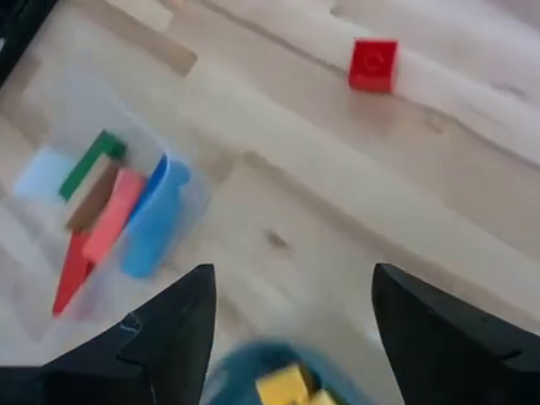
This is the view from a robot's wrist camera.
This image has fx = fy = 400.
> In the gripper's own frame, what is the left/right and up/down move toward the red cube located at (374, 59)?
Right 2.7 in, up 2.4 in.
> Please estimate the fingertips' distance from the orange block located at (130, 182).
10.1 in.
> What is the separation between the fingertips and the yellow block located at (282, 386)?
7.0 in.
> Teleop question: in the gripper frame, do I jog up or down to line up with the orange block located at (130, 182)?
Down.
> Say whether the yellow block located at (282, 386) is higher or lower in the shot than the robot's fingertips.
Lower.
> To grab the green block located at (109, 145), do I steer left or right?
Left.
